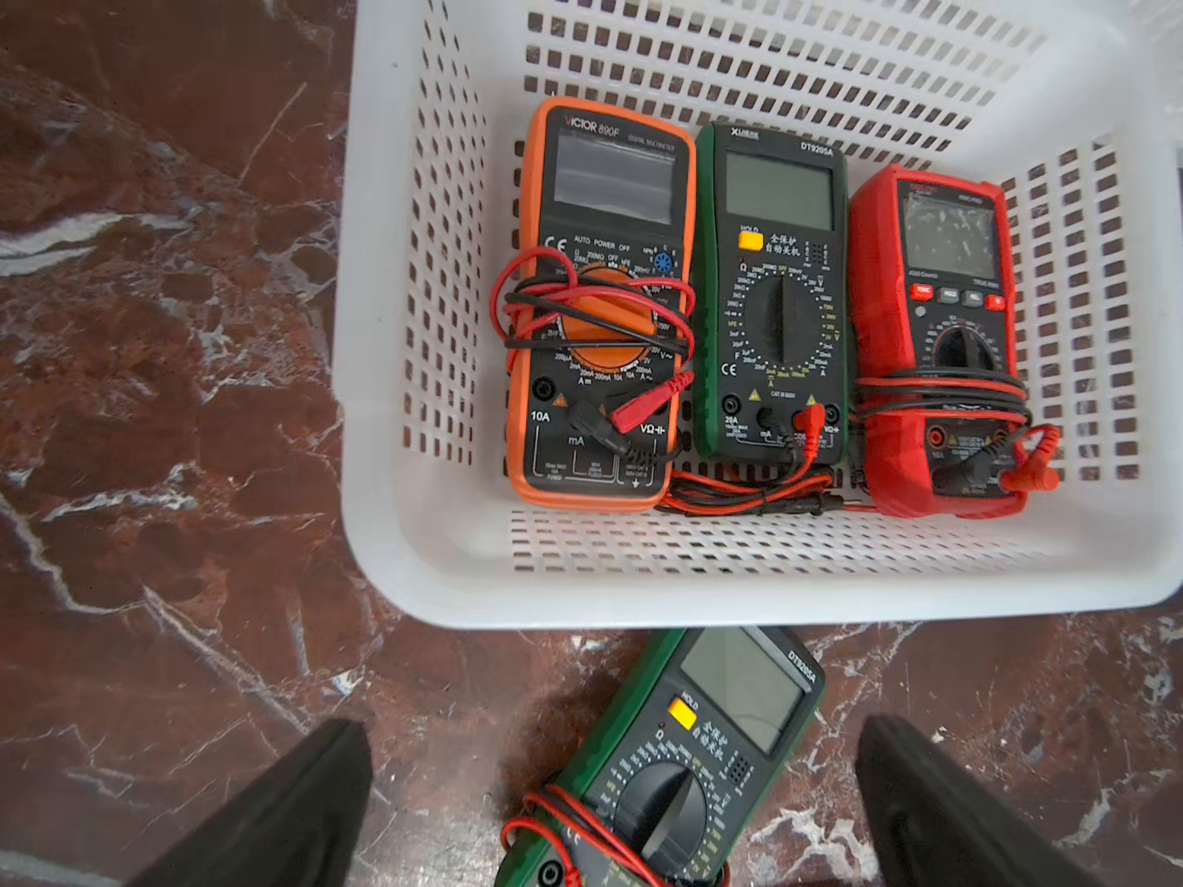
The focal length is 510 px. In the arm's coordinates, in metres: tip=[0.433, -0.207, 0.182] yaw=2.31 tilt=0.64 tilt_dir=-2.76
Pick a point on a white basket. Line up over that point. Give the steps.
White basket: pixel (988, 90)
Spot straight below the gripper: (526, 605)
Gap right in the picture ≈ 0.231 m
Gap up in the picture ≈ 0.251 m
Picture right, in the arm's axes = (cos(yaw), sin(yaw)) = (cos(2.31), sin(2.31)) = (-0.674, 0.739)
Picture up, in the arm's axes = (-sin(yaw), cos(yaw)) = (-0.739, -0.674)
Move = gap right * picture right + gap up * picture up = 0.231 * (-0.674, 0.739) + 0.251 * (-0.739, -0.674) = (-0.341, 0.002) m
Target = tip + move = (0.433, -0.207) + (-0.341, 0.002) = (0.092, -0.205) m
Length of the move = sqrt((-0.341)^2 + 0.002^2) = 0.341 m
Lined up to begin with (within 0.02 m)? 0.341 >= 0.02, so no
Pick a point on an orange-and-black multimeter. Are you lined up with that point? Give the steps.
Orange-and-black multimeter: pixel (608, 195)
Spot straight below the gripper: (526, 605)
Gap right in the picture ≈ 0.029 m
Gap up in the picture ≈ 0.178 m
Picture right, in the arm's axes = (cos(yaw), sin(yaw)) = (cos(2.31), sin(2.31)) = (-0.674, 0.739)
Picture up, in the arm's axes = (-sin(yaw), cos(yaw)) = (-0.739, -0.674)
Move = gap right * picture right + gap up * picture up = 0.029 * (-0.674, 0.739) + 0.178 * (-0.739, -0.674) = (-0.151, -0.099) m
Target = tip + move = (0.433, -0.207) + (-0.151, -0.099) = (0.282, -0.306) m
Length of the move = sqrt((-0.151)^2 + (-0.099)^2) = 0.181 m
Lined up (within 0.02 m)? 0.181 >= 0.02, so no
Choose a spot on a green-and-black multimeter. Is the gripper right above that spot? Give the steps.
Green-and-black multimeter: pixel (770, 274)
Spot straight below the gripper: (526, 605)
Gap right in the picture ≈ 0.117 m
Gap up in the picture ≈ 0.157 m
Picture right, in the arm's axes = (cos(yaw), sin(yaw)) = (cos(2.31), sin(2.31)) = (-0.674, 0.739)
Picture up, in the arm's axes = (-sin(yaw), cos(yaw)) = (-0.739, -0.674)
Move = gap right * picture right + gap up * picture up = 0.117 * (-0.674, 0.739) + 0.157 * (-0.739, -0.674) = (-0.195, -0.019) m
Target = tip + move = (0.433, -0.207) + (-0.195, -0.019) = (0.238, -0.226) m
Length of the move = sqrt((-0.195)^2 + (-0.019)^2) = 0.196 m
Lined up (within 0.02 m)? 0.196 >= 0.02, so no
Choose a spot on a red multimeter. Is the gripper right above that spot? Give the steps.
Red multimeter: pixel (942, 413)
Spot straight below the gripper: (526, 605)
Gap right in the picture ≈ 0.188 m
Gap up in the picture ≈ 0.086 m
Picture right, in the arm's axes = (cos(yaw), sin(yaw)) = (cos(2.31), sin(2.31)) = (-0.674, 0.739)
Picture up, in the arm's axes = (-sin(yaw), cos(yaw)) = (-0.739, -0.674)
Move = gap right * picture right + gap up * picture up = 0.188 * (-0.674, 0.739) + 0.086 * (-0.739, -0.674) = (-0.190, 0.081) m
Target = tip + move = (0.433, -0.207) + (-0.190, 0.081) = (0.243, -0.126) m
Length of the move = sqrt((-0.190)^2 + 0.081^2) = 0.207 m
Lined up (within 0.02 m)? 0.207 >= 0.02, so no
